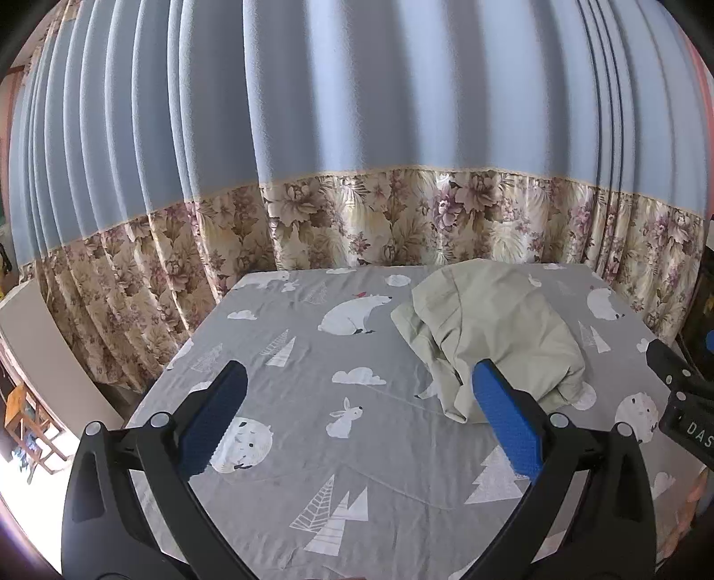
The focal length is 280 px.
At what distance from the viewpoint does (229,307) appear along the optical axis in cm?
61.3

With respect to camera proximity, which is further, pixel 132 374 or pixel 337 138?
pixel 132 374

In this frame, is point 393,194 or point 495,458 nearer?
point 495,458

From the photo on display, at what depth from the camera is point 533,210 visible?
0.606 m

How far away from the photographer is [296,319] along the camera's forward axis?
1.806 feet

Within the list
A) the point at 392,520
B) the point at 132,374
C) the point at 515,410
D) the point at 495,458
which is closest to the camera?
the point at 515,410

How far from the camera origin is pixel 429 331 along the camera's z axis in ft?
1.332

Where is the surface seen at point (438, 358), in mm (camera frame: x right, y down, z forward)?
(110, 96, 351)

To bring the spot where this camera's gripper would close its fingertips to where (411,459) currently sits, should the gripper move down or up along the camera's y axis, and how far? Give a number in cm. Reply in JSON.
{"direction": "down", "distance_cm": 17.2}

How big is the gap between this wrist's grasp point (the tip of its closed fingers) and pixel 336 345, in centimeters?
34.9

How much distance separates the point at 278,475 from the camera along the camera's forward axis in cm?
26.6

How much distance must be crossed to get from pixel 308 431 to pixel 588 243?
898 millimetres

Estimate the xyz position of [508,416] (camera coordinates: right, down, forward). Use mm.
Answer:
(52, 45, 77)

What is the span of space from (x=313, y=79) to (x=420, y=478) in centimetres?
81.9

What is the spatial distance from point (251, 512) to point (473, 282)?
1.456 ft

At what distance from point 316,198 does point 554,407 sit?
73.0 cm

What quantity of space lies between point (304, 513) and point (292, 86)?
32.26 inches

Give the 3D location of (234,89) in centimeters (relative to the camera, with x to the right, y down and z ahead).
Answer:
(-31.8, -51.4, 53.0)

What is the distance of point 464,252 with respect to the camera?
2.452 feet

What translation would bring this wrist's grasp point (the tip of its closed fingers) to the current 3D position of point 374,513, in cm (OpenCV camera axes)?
(1.9, 20.9, 9.1)

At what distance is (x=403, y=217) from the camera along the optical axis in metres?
0.766

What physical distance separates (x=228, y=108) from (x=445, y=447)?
834 millimetres

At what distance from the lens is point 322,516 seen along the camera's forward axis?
0.221 meters

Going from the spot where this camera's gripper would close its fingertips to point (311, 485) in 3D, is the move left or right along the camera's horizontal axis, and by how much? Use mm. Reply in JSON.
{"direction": "left", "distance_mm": 53}

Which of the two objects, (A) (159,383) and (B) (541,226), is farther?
(B) (541,226)

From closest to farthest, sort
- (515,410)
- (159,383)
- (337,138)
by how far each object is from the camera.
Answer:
(515,410) < (159,383) < (337,138)

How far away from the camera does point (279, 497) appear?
240 millimetres
